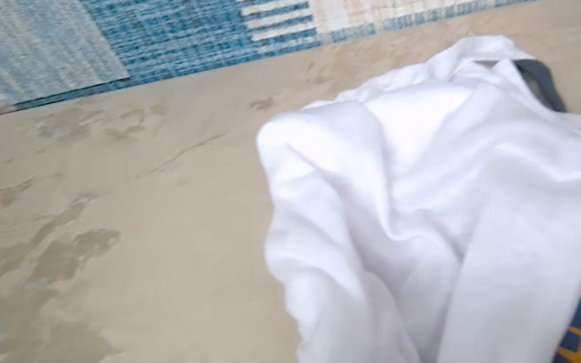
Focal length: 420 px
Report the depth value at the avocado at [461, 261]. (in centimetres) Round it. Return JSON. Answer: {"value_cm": null}
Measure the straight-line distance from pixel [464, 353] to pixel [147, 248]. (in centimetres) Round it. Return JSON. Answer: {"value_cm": 25}
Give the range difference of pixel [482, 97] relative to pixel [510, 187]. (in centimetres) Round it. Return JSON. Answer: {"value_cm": 4}
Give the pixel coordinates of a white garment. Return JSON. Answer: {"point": [430, 211]}
